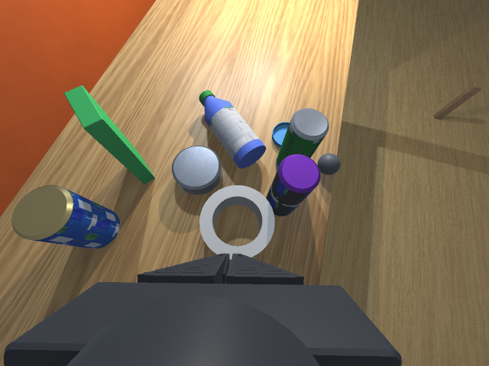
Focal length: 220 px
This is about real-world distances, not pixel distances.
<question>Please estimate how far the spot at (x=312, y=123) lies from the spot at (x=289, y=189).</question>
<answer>10.1 centimetres</answer>
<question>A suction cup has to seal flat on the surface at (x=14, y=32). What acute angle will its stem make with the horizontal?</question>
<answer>0 deg</answer>
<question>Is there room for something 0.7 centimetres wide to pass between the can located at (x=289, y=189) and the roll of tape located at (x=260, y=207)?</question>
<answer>no</answer>
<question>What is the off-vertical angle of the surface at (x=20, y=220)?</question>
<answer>90 deg</answer>
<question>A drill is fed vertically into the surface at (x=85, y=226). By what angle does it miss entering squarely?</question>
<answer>90 deg</answer>
